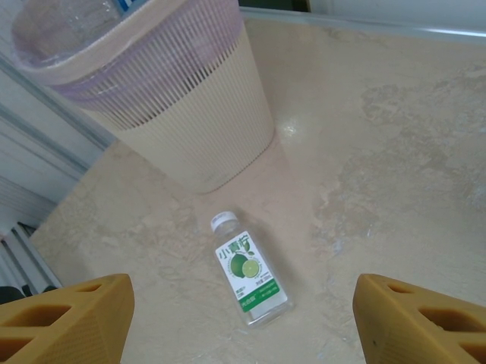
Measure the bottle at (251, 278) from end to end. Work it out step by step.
Actual size ~ 15.8 cm
Opposite edges: (219, 213), (271, 319)
Size in the image = sqrt((271 - 219)**2 + (319 - 213)**2) = 118 px
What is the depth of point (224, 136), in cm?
42.2
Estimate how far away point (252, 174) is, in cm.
50.2
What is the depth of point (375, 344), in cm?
8.1
